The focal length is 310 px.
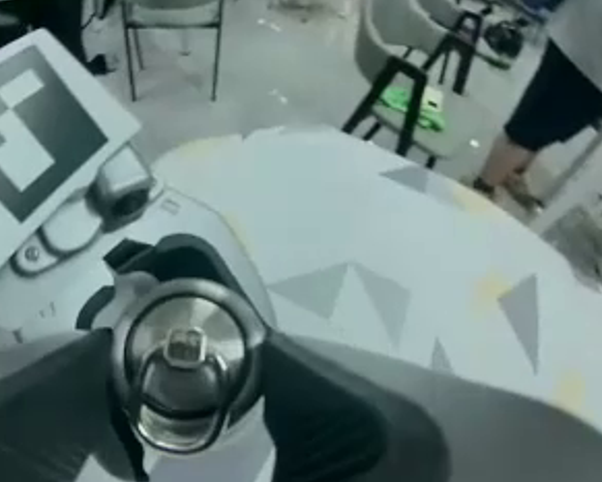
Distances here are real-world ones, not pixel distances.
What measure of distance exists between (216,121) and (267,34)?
1.179 m

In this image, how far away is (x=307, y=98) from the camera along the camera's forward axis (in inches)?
66.81

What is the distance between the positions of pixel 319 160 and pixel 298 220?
0.299 ft

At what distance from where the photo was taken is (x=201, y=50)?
5.661 ft

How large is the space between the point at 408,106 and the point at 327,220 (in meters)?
0.686

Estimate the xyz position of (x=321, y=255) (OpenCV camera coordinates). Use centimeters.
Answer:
(1.9, 1.3, 29.0)

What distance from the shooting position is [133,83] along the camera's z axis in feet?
4.279

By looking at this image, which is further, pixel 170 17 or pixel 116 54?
pixel 116 54

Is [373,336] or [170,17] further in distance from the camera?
[170,17]

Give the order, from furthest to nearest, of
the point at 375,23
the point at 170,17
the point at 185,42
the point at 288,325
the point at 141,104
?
the point at 185,42 → the point at 141,104 → the point at 170,17 → the point at 375,23 → the point at 288,325

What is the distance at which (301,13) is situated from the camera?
2414 mm

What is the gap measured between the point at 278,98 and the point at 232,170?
4.901ft

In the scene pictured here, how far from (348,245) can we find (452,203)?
0.494ft

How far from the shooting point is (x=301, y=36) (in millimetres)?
2135

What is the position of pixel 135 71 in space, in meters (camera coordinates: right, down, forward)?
(-0.941, -1.008, 1.473)

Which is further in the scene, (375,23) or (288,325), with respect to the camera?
(375,23)

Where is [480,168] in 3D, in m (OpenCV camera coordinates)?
(0.961, -0.339, 1.614)

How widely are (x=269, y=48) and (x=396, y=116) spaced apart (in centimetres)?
144.4

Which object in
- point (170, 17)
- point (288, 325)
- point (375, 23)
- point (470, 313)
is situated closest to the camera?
point (288, 325)

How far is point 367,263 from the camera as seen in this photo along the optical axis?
0.976 ft

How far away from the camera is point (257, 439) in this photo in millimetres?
203

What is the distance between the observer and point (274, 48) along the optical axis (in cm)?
194.4

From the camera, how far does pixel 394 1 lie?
92.1cm
